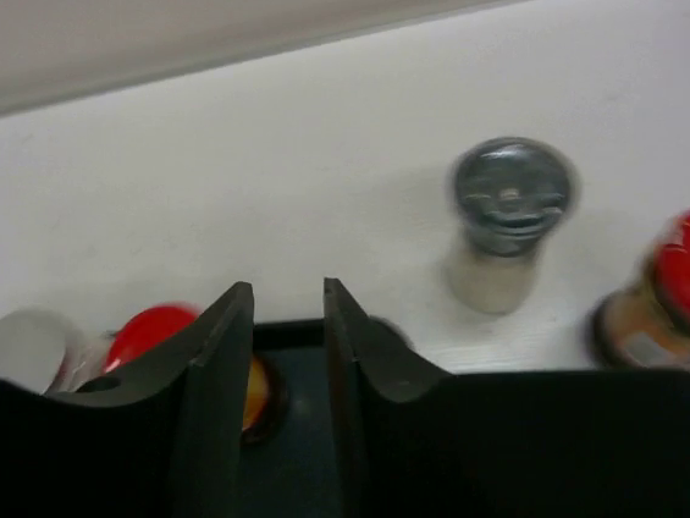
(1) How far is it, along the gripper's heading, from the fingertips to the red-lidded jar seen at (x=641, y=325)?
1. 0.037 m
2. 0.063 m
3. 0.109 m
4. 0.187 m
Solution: 1. 0.037 m
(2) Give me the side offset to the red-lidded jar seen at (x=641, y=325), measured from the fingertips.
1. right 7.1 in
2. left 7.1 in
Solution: 1. right 7.1 in
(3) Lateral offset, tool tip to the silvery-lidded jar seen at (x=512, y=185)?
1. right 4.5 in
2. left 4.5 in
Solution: 1. right 4.5 in
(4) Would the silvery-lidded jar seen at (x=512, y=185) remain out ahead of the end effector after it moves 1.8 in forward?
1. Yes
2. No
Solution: 1. Yes
